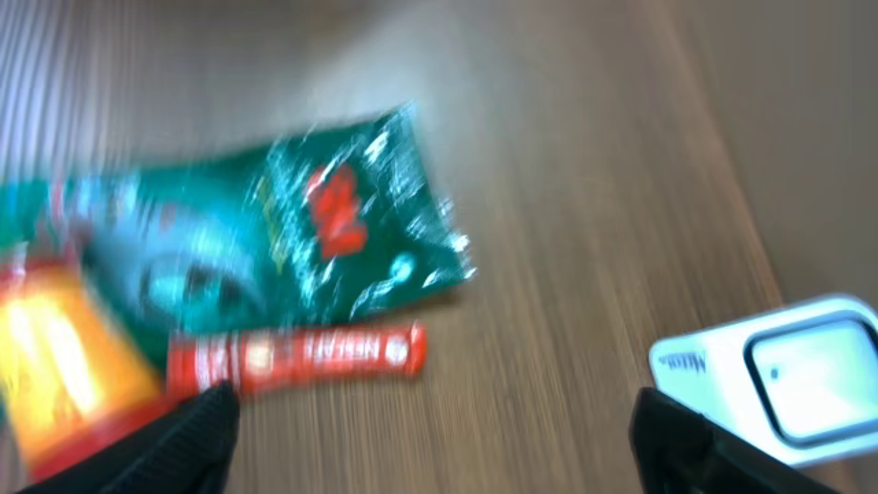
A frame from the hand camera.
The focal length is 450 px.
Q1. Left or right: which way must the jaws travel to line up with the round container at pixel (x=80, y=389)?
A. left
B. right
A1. A

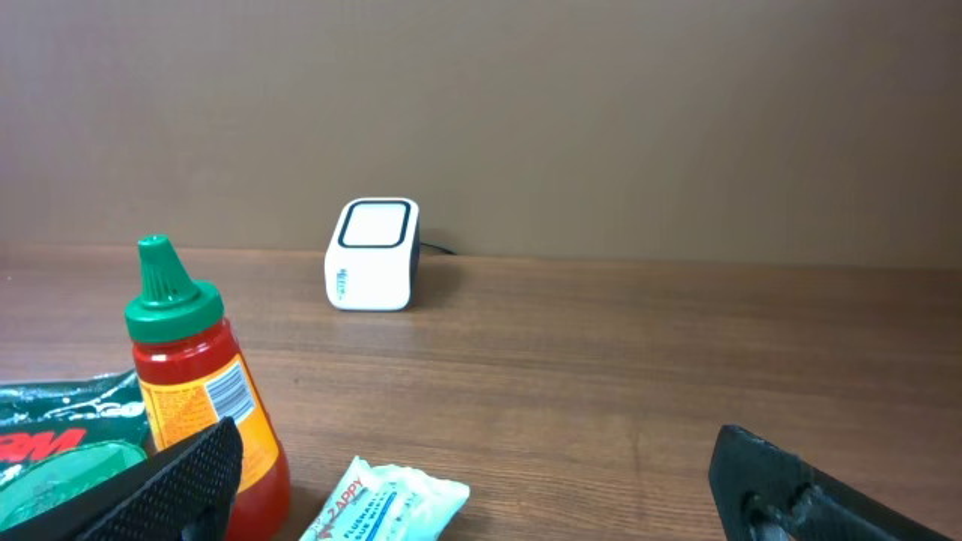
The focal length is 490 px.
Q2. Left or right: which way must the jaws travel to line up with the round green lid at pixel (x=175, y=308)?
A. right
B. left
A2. B

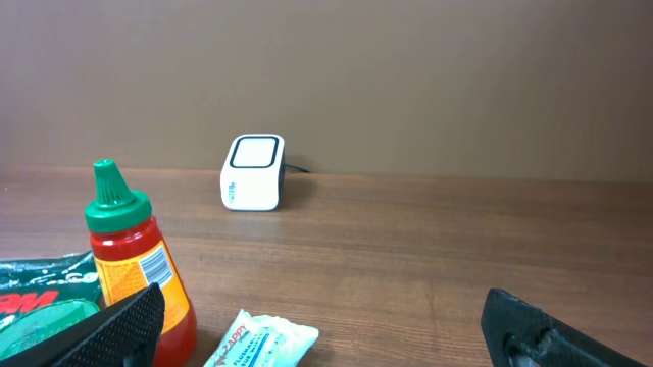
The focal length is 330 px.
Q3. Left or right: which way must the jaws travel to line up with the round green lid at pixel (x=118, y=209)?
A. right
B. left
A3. B

